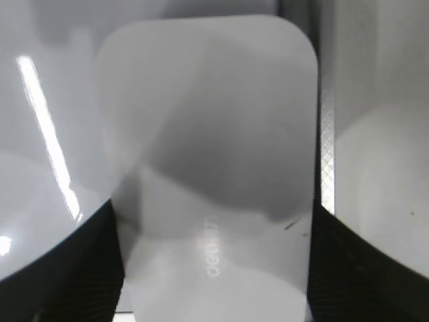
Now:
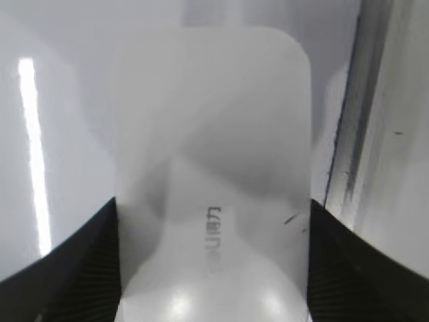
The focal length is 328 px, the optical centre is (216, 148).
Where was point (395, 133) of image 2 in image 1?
out of view
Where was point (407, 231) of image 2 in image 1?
out of view
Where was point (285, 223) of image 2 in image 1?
moved
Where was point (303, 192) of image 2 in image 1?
moved
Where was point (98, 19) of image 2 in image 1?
out of view
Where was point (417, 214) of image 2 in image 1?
out of view
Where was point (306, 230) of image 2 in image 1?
on the gripper
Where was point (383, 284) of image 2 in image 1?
on the gripper
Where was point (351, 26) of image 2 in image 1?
out of view
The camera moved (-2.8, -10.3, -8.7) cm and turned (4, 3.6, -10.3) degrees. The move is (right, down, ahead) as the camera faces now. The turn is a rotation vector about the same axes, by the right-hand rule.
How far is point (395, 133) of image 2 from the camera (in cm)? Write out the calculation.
In image 1: out of view, so can't triangulate
Estimated depth ≈ 17.9 cm
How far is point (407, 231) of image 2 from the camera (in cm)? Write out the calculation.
In image 1: out of view, so can't triangulate
Estimated depth ≈ 19.5 cm
